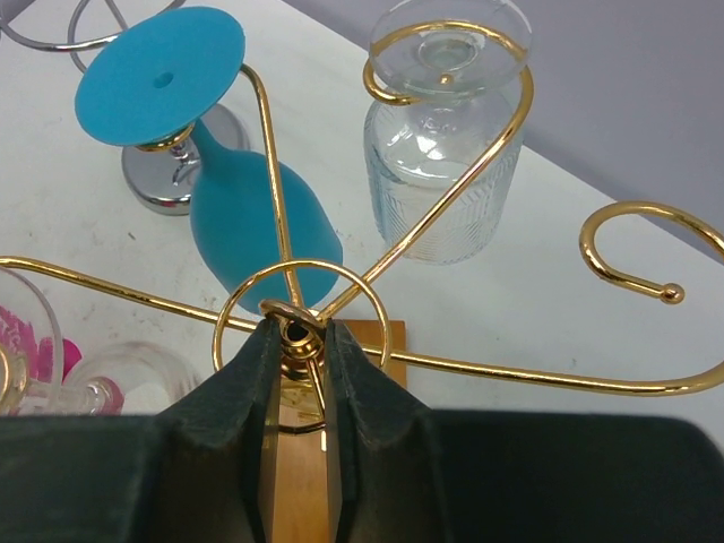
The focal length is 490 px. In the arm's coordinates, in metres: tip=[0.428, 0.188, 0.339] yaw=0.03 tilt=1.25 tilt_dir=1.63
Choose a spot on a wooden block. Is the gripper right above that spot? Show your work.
Wooden block: at (300, 519)
Spot straight below the gripper: (302, 330)
Offset right in the picture ≈ -0.041 m
Offset up in the picture ≈ -0.083 m
Picture right, in the arm's axes = (cos(yaw), sin(yaw)) = (cos(0.03), sin(0.03)) = (1.000, 0.030)
Picture up, in the arm's axes = (-sin(yaw), cos(yaw)) = (-0.030, 1.000)
Move = offset right * picture right + offset up * picture up = -0.041 * (1.000, 0.030) + (-0.083) * (-0.030, 1.000) = (-0.039, -0.084) m
New position = tip + move = (0.428, 0.188) + (-0.039, -0.084) = (0.389, 0.104) m
Length of the move = sqrt((-0.039)^2 + (-0.084)^2) = 0.093 m
Lined up (within 0.02 m)? 0.093 >= 0.02, so no
